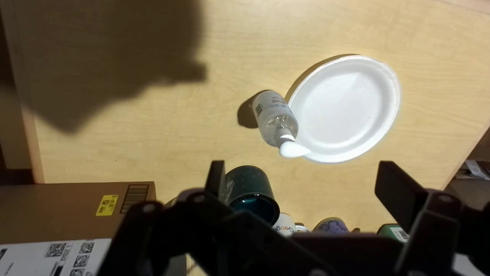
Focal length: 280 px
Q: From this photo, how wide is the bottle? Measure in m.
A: The true width of the bottle is 0.055 meters.
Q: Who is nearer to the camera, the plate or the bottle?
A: Out of the plate and the bottle, closest to the camera is the bottle.
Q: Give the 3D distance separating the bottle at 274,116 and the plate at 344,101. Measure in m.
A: The vector from the bottle at 274,116 to the plate at 344,101 has a length of 0.183 meters.
